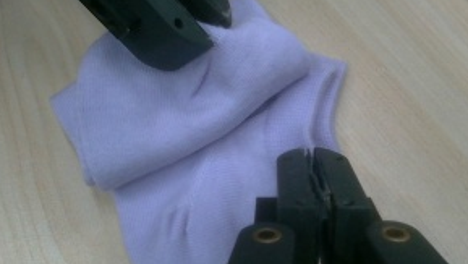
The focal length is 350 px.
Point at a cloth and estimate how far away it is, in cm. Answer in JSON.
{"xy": [180, 133], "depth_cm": 12.3}
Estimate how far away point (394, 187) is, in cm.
12.7
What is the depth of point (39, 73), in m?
0.154
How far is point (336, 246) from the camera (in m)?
0.074
